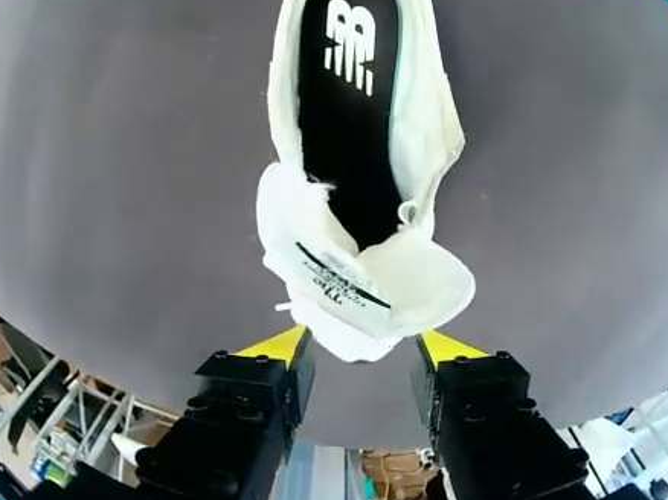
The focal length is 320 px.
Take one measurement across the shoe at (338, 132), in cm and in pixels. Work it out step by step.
Physical size ≈ 8.3 cm
Edge pixels: (272, 137), (459, 123)
Size in the image = √((459 − 272)² + (137 − 123)²) = 188 px
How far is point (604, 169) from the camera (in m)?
0.243
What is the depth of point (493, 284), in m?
0.270
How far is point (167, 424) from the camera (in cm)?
135.3
